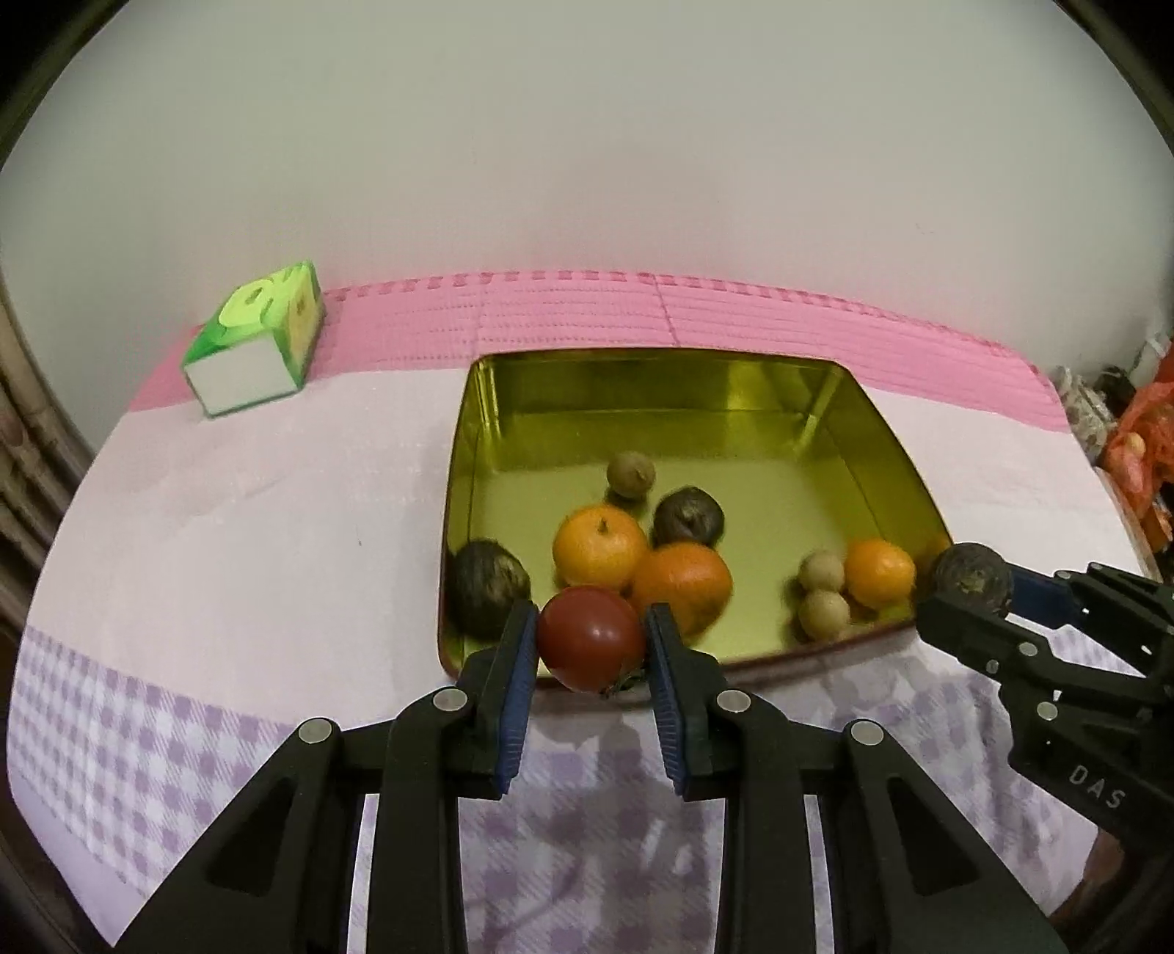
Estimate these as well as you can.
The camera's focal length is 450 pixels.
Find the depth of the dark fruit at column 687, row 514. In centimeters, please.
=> 20.6 centimeters.
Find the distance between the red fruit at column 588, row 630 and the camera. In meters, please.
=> 0.104 meters.
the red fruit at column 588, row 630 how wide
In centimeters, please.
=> 2.6 centimeters.
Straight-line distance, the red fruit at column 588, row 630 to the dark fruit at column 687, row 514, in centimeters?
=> 11.4 centimeters.
